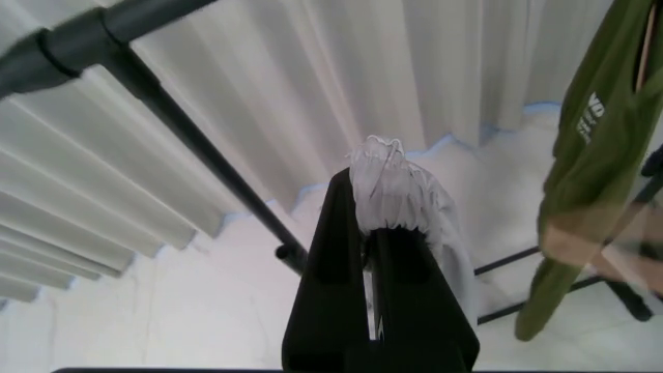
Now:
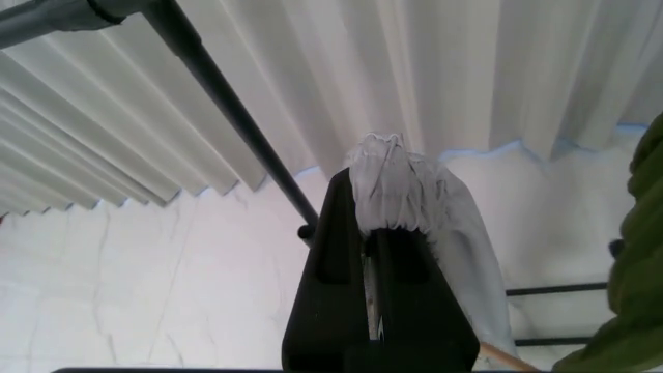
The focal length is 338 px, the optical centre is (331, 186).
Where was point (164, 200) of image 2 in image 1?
[117, 270]
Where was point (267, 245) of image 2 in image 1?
[239, 287]
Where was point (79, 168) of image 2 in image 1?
[11, 257]
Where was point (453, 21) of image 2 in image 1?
[369, 40]
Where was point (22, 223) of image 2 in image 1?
out of view
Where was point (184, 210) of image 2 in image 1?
[143, 275]
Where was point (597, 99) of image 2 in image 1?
[503, 87]
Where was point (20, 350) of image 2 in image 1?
out of view
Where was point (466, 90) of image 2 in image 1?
[394, 99]
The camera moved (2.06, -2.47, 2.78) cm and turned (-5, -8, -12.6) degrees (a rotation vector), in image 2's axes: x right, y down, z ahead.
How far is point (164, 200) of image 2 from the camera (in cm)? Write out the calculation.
In image 1: (117, 270)
Lens distortion: small
With the camera's turn undone = (117, 270) rotated by (5, 8, 12.6) degrees = (171, 195)
Disparity in x = 171 - 164 = 7 px, too small to triangulate
Estimated depth: about 171.8 cm
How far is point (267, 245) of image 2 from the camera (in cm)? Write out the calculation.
In image 1: (239, 287)
Lens distortion: small
With the camera's turn undone = (239, 287) rotated by (5, 8, 12.6) degrees = (274, 237)
Disparity in y = 237 - 245 = -8 px, too small to triangulate
Estimated depth: about 143.0 cm
